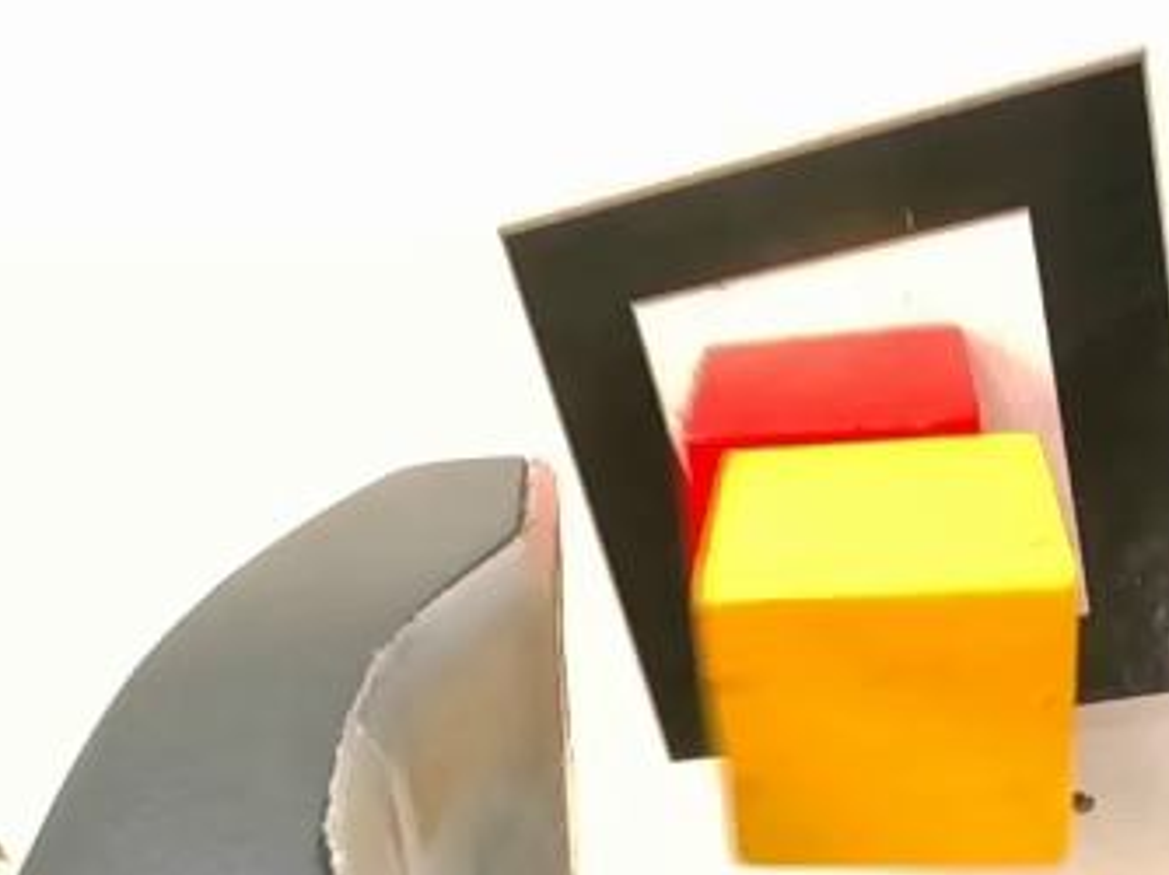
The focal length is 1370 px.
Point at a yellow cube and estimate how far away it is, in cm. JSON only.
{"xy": [883, 589], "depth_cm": 14.9}
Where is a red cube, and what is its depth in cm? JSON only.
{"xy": [869, 386], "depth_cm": 19.8}
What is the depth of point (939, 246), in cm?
20.8
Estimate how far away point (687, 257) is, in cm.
21.6
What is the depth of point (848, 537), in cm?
15.9
